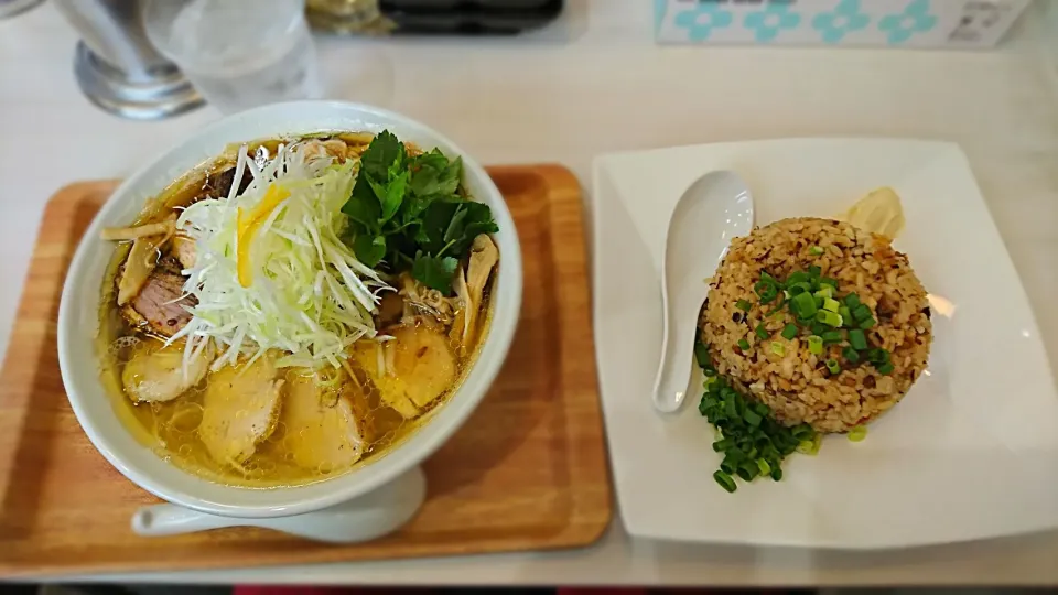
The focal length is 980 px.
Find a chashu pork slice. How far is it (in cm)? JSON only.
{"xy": [240, 410], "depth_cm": 43.7}
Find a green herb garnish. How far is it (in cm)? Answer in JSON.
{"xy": [412, 212], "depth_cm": 43.3}
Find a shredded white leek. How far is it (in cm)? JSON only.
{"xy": [282, 264], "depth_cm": 43.3}
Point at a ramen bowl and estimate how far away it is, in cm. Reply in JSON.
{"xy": [300, 495], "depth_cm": 39.9}
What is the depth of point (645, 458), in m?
0.473
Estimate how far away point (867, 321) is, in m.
0.483
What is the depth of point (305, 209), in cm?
43.5
